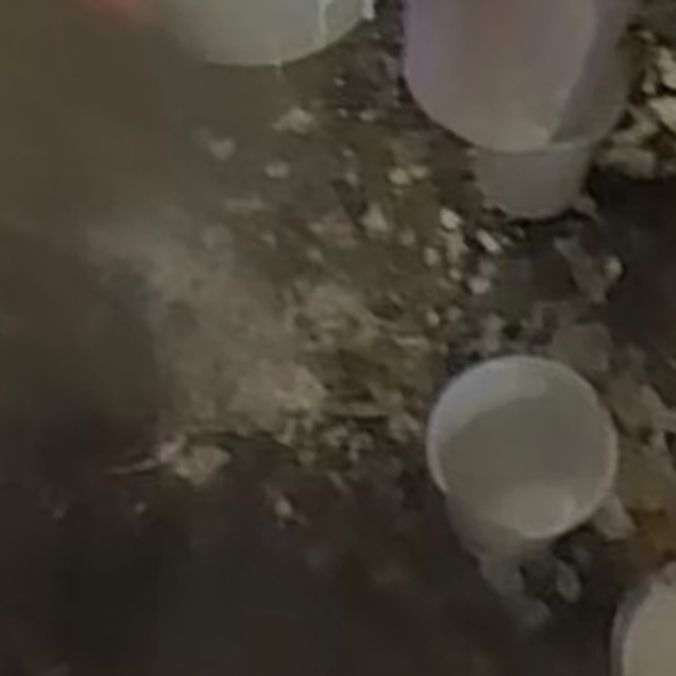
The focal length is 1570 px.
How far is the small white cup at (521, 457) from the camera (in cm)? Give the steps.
Edges: (519, 355), (519, 558)
Real span ~ 8.0 cm
Apparent span = 558 - 355 = 203 px
Distance = focal length * real span / apparent span = 1570 * 8.0 / 203 = 61.9 cm
